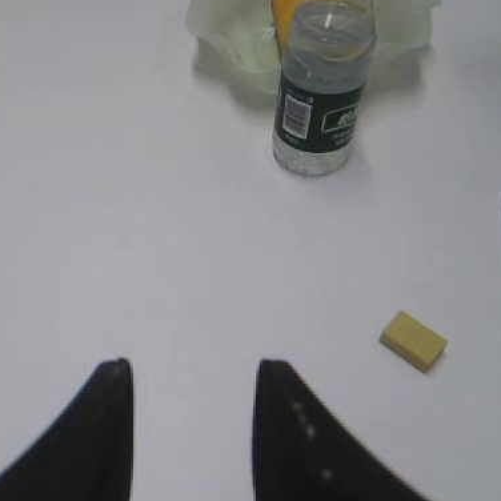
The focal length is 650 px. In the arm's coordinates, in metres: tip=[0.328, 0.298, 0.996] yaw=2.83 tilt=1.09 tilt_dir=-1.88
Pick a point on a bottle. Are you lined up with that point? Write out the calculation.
Bottle: pixel (332, 28)
Spot straight below the gripper: below the picture
Offset right in the picture ≈ 0.091 m
Offset up in the picture ≈ 0.315 m
Picture right, in the arm's axes = (cos(yaw), sin(yaw)) = (cos(2.83), sin(2.83)) = (-0.952, 0.307)
Picture up, in the arm's axes = (-sin(yaw), cos(yaw)) = (-0.307, -0.952)
Move = offset right × picture right + offset up × picture up = 0.091 × (-0.952, 0.307) + 0.315 × (-0.307, -0.952) = (-0.183, -0.272) m
Goal = tip + move = (0.328, 0.298) + (-0.183, -0.272) = (0.145, 0.026) m
Distance to move = √((-0.183)² + (-0.272)²) = 0.328 m
Lined up (within 0.02 m)? 0.328 ≥ 0.02, so no
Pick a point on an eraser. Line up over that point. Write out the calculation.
Eraser: pixel (407, 336)
Spot straight below the gripper: below the picture
Offset right in the picture ≈ 0.131 m
Offset up in the picture ≈ 0.159 m
Picture right, in the arm's axes = (cos(yaw), sin(yaw)) = (cos(2.83), sin(2.83)) = (-0.952, 0.307)
Picture up, in the arm's axes = (-sin(yaw), cos(yaw)) = (-0.307, -0.952)
Move = offset right × picture right + offset up × picture up = 0.131 × (-0.952, 0.307) + 0.159 × (-0.307, -0.952) = (-0.174, -0.111) m
Goal = tip + move = (0.328, 0.298) + (-0.174, -0.111) = (0.154, 0.187) m
Distance to move = √((-0.174)² + (-0.111)²) = 0.206 m
Lined up before the move (within 0.02 m)? 0.206 ≥ 0.02, so no
